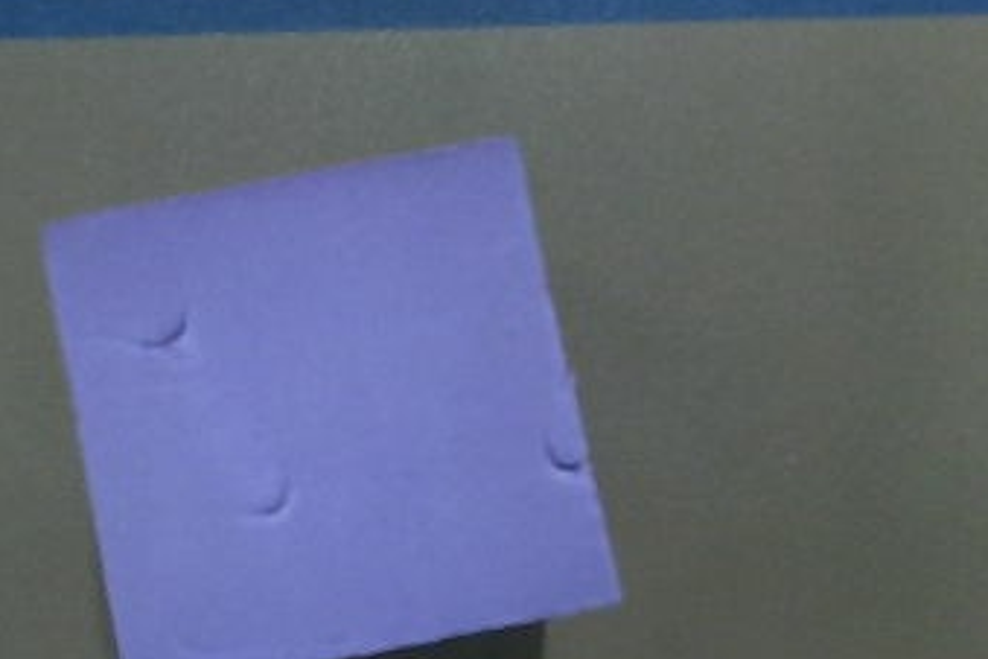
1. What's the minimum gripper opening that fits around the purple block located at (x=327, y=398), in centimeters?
Roughly 6.0 centimeters
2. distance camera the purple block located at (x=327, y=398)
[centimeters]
Roughly 16.5 centimeters
